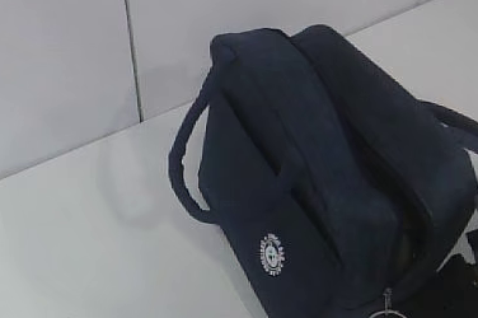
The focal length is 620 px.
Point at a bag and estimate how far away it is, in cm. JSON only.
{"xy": [340, 188], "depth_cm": 39.4}
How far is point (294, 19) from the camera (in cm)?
67.0
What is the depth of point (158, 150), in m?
0.648
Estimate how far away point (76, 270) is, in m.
0.568
